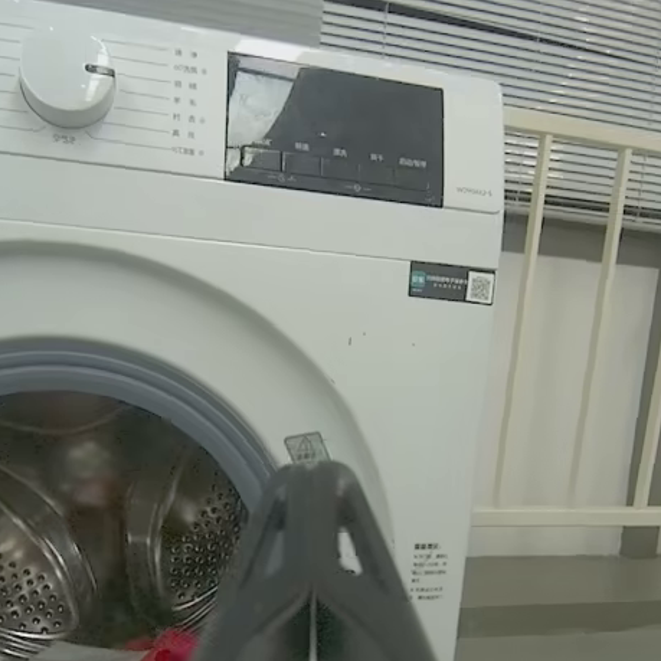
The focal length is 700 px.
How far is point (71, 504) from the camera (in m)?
0.840
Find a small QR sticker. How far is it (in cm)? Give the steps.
Position in the image: (450, 281)
Edges: (410, 278), (493, 288)
Size in pixels = sqrt((493 - 410)^2 + (288 - 278)^2) = 84 px
Real size: about 6.2 cm
Distance from the camera = focal length * real size / size in pixels = 700 * 6.2 / 84 = 51.7 cm
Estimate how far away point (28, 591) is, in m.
0.848
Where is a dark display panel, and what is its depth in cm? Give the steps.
Position in the image: (333, 130)
Edges: (228, 115), (444, 143)
Size in pixels = sqrt((444 - 228)^2 + (143 - 115)^2) = 218 px
Real size: about 14.6 cm
Distance from the camera = focal length * real size / size in pixels = 700 * 14.6 / 218 = 46.9 cm
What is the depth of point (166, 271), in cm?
44.5
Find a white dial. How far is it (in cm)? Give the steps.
Position in the image: (65, 79)
Edges: (66, 30), (66, 128)
Size in pixels = 128 - 30 = 98 px
Real size: about 5.6 cm
Distance from the camera = focal length * real size / size in pixels = 700 * 5.6 / 98 = 40.0 cm
